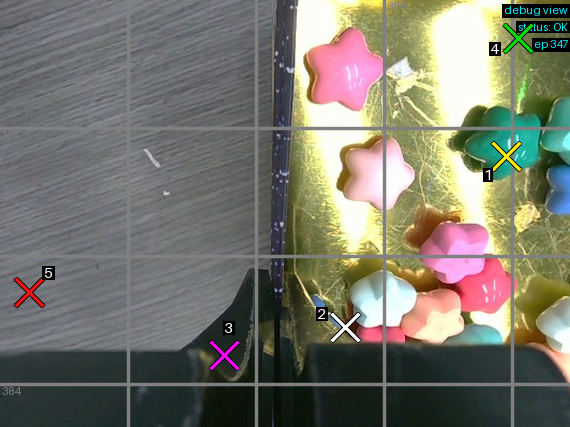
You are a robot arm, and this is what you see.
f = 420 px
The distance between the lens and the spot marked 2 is 7.5 inches.
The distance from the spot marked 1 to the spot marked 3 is 5.8 inches.
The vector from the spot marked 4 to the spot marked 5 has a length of 9.8 inches.
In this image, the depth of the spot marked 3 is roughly 3.0 inches.
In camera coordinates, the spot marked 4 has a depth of 6.8 inches.
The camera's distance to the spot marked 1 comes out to 6.8 inches.
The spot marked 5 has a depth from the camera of 8.1 inches.
